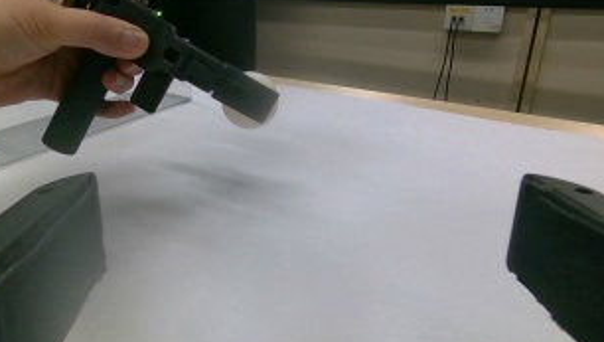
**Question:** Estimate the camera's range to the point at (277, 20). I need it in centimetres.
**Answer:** 189 centimetres

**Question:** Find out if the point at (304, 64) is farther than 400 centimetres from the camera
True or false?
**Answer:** false

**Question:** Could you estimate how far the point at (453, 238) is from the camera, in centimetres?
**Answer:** 27 centimetres

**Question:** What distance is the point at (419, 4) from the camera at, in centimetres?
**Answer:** 156 centimetres

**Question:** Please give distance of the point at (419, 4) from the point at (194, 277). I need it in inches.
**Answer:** 61 inches

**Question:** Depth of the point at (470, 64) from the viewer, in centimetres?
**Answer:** 155 centimetres

